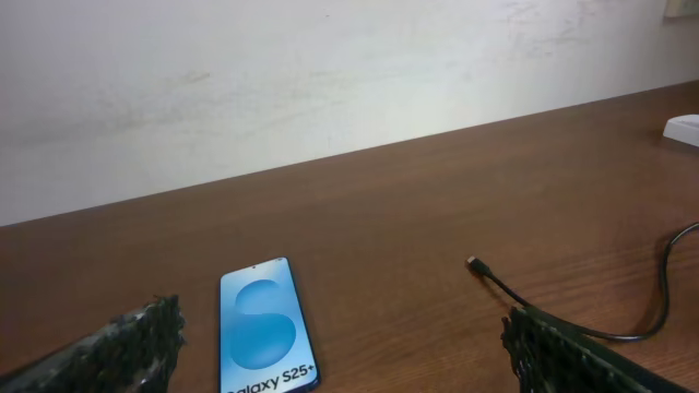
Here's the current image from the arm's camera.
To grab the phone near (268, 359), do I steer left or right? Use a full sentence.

With respect to the fingers, the phone near (268, 359) is located on the left.

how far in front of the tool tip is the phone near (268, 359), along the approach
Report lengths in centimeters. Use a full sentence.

Counting only the direction the gripper points, the phone near (268, 359) is ahead of the jaw tips by 12.6cm.

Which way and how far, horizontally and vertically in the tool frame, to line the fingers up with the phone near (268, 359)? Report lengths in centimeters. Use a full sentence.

The sideways and vertical offset from the gripper's axis to the phone near (268, 359) is 6.5cm to the left and 17.0cm down.

